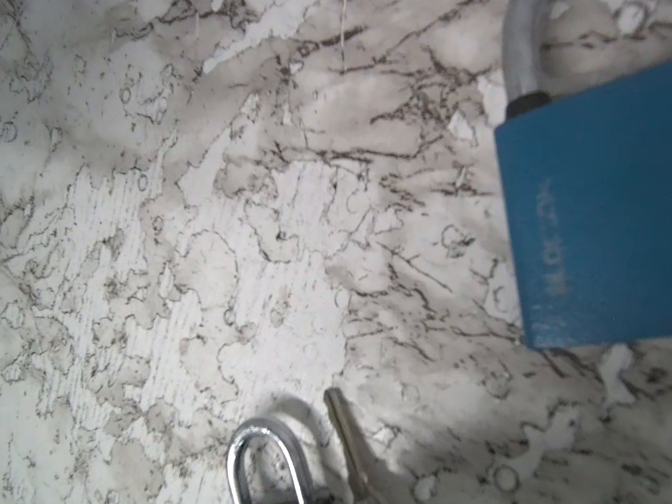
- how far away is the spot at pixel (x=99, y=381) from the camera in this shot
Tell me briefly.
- Depth: 169 mm.
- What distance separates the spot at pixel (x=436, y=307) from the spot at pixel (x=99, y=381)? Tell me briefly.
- Around 134 mm.
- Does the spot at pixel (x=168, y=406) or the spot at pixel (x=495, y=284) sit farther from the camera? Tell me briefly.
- The spot at pixel (x=168, y=406) lies farther out.
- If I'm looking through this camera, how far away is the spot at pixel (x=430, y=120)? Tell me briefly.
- 103 mm.
